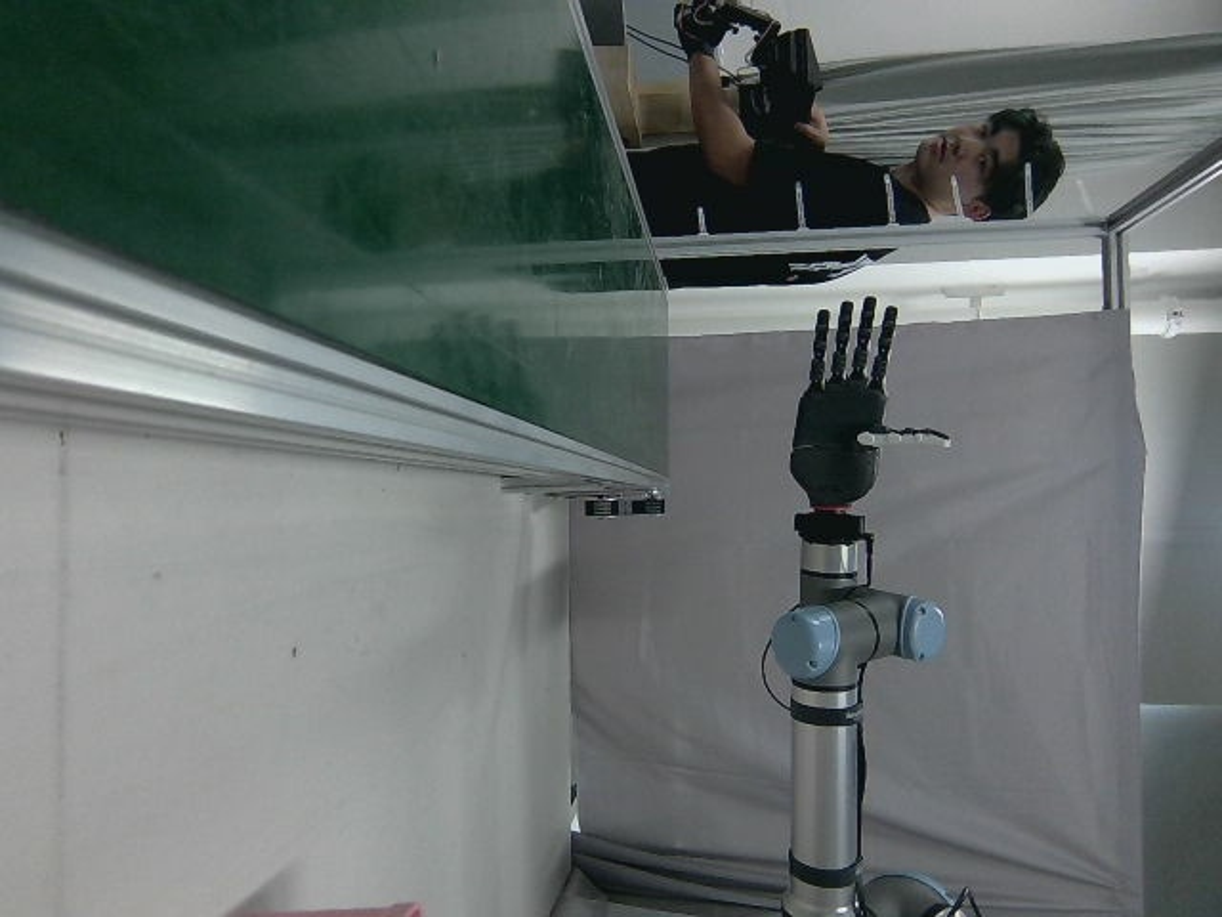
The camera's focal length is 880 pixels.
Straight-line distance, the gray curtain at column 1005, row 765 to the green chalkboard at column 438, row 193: 1479 millimeters.
